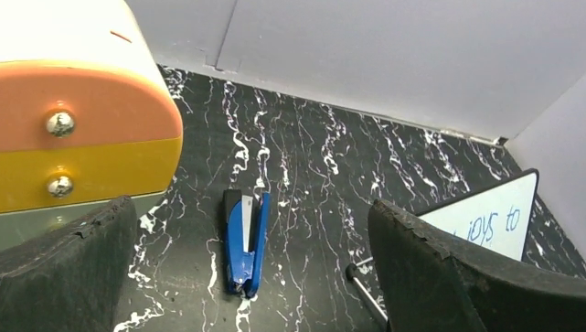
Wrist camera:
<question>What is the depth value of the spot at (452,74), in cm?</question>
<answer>It's 88.1 centimetres away.</answer>
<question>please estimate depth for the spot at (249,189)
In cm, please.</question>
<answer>Estimated at 59.8 centimetres.</answer>
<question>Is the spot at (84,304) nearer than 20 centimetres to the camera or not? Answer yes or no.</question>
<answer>yes</answer>
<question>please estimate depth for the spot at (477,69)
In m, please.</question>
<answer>Estimated at 0.880 metres.</answer>
